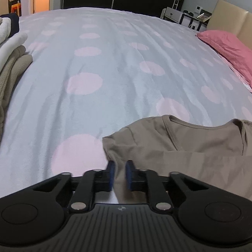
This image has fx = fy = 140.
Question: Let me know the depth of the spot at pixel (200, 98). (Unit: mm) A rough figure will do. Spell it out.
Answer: three hundred eighteen millimetres

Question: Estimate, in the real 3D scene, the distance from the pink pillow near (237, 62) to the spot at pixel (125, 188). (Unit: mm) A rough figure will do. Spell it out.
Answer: nine hundred thirty-six millimetres

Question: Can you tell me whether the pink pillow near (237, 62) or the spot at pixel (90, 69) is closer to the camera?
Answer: the spot at pixel (90, 69)

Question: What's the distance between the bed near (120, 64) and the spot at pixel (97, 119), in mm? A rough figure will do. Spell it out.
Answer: one hundred eighty-five millimetres

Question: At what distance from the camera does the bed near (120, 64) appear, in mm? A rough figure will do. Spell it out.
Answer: three hundred thirty millimetres

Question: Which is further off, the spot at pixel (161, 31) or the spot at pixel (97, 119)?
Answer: the spot at pixel (161, 31)

